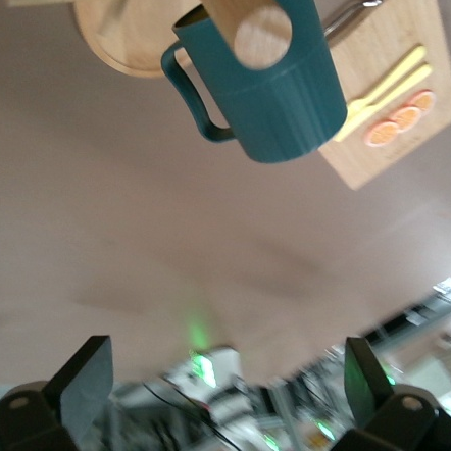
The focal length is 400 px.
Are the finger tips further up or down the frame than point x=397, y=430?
Up.

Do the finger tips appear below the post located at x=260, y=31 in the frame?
Yes.

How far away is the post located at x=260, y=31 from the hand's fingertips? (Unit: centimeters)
~13.1 cm.

